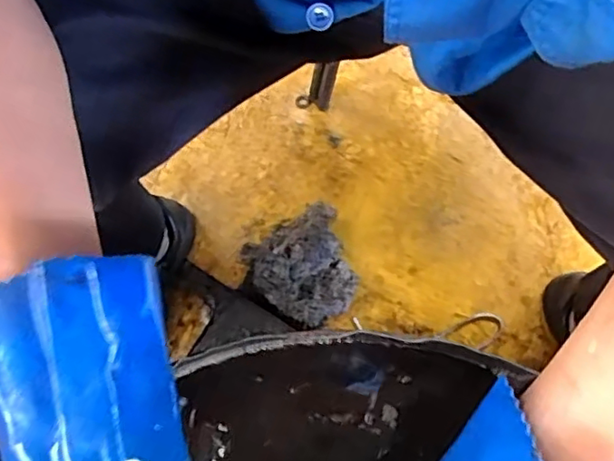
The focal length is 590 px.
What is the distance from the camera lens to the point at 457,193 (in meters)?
0.87

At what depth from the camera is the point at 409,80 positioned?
92.1cm

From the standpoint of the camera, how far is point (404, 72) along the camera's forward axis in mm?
925

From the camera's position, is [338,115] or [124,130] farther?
[338,115]

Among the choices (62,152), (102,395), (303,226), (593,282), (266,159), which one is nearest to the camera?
(102,395)

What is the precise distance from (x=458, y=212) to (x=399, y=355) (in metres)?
0.38

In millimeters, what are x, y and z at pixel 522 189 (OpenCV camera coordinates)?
(316, -60, 868)

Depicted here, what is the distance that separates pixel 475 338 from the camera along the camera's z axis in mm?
813

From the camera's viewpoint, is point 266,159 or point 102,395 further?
point 266,159

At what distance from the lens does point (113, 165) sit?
0.41 metres

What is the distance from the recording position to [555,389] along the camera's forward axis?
315mm

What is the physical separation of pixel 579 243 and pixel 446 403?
441mm

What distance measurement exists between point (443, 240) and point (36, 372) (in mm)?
675

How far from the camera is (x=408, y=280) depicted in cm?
83.8

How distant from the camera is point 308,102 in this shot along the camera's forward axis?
92.3 cm

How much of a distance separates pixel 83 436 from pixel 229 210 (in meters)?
0.63

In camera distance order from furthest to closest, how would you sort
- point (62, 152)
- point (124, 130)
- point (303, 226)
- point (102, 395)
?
1. point (303, 226)
2. point (124, 130)
3. point (62, 152)
4. point (102, 395)

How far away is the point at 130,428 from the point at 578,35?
0.26 m

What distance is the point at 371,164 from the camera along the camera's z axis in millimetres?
880

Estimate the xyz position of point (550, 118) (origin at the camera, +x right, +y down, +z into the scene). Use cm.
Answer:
(19.5, -8.9, 47.3)

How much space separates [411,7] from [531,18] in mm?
57

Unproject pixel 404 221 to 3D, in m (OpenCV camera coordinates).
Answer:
(0.141, -0.013, 0.861)
